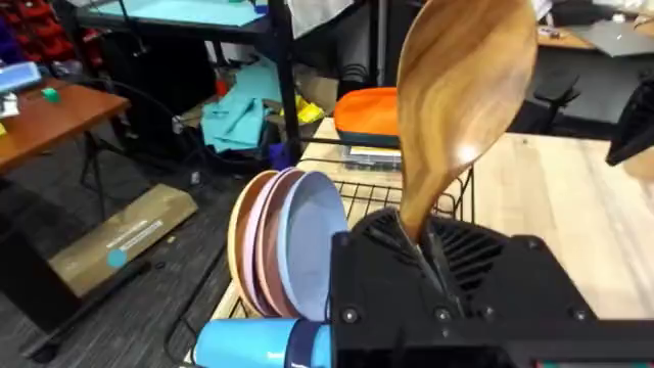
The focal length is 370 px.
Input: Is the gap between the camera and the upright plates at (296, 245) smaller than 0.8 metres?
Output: yes
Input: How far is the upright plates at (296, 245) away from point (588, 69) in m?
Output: around 2.03 metres
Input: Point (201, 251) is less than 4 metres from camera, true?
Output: yes
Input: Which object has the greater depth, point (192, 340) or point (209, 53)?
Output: point (209, 53)
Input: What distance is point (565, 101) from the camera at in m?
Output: around 1.31 metres
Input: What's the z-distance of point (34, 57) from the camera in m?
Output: around 2.42 metres
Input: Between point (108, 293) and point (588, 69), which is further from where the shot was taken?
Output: point (588, 69)
